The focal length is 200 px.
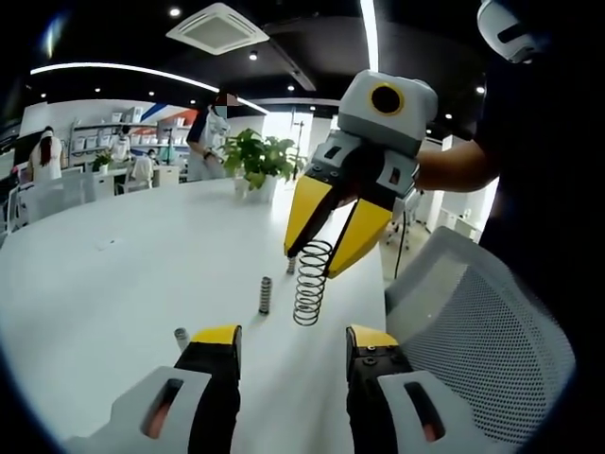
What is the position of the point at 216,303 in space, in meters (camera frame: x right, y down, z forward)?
(-0.117, 0.096, 0.256)

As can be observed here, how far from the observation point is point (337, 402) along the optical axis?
0.14 meters

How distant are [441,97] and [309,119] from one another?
11.586 feet

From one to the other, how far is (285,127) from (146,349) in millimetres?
5977

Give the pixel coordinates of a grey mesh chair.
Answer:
[474,331]

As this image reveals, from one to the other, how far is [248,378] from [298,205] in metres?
0.17

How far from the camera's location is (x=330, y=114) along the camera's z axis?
479.5 cm

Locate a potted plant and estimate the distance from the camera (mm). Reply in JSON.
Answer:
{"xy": [258, 155], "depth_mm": 786}

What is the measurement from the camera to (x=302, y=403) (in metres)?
0.14

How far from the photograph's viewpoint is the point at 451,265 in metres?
0.24

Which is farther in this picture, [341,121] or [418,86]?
[341,121]

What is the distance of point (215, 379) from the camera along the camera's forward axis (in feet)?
0.19

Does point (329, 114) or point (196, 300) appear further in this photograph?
point (329, 114)

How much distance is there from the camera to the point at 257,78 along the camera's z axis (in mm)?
3706

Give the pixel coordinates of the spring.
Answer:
(311, 285)

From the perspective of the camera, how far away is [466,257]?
21.8 centimetres

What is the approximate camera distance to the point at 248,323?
0.23 m

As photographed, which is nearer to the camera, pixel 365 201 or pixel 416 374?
pixel 416 374

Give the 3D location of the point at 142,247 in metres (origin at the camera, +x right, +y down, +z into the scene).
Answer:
(-0.348, 0.026, 0.344)

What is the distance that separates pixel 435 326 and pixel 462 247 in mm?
128
